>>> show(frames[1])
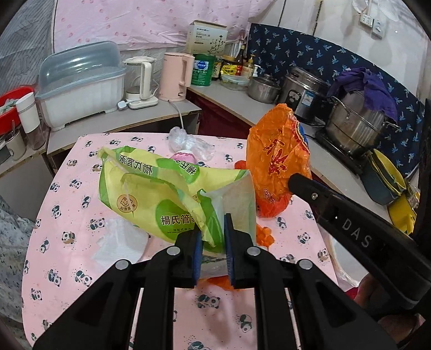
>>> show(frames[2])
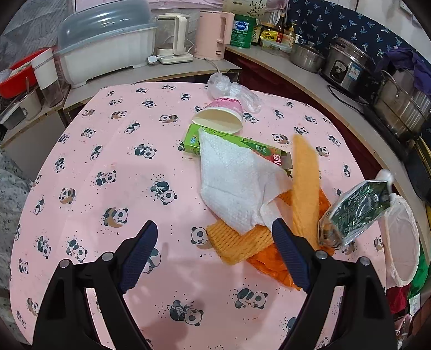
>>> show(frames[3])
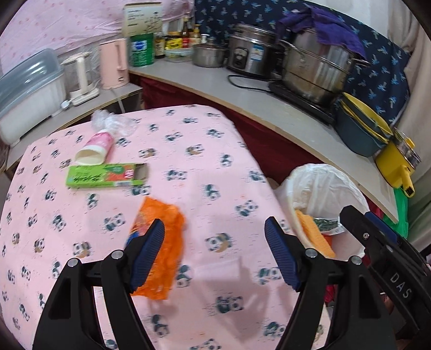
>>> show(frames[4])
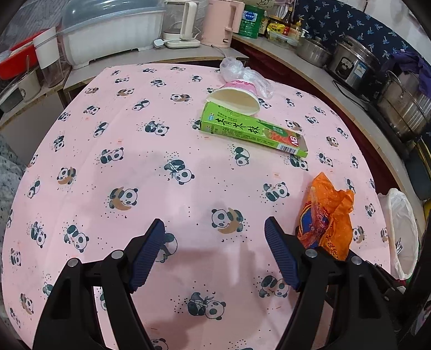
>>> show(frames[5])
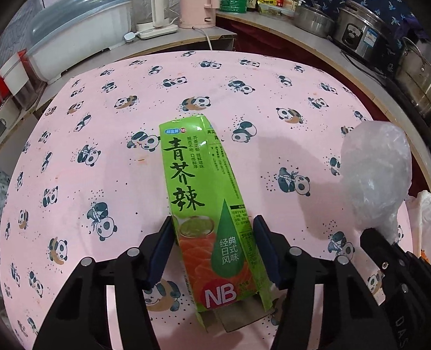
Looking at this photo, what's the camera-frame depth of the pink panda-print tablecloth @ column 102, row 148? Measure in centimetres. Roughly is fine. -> 16
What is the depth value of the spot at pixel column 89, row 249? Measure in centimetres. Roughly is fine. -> 11
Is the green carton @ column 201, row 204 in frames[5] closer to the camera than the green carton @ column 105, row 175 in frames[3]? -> Yes.
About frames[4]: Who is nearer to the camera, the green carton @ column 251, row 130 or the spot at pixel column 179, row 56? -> green carton @ column 251, row 130
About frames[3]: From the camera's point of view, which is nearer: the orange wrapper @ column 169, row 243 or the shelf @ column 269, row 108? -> orange wrapper
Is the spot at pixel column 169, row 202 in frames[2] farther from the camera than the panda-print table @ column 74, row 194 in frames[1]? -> No.
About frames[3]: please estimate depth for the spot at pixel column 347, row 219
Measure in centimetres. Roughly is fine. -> 11
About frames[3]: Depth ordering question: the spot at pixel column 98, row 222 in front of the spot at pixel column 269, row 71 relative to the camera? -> Yes.
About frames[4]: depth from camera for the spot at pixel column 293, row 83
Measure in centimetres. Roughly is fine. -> 52
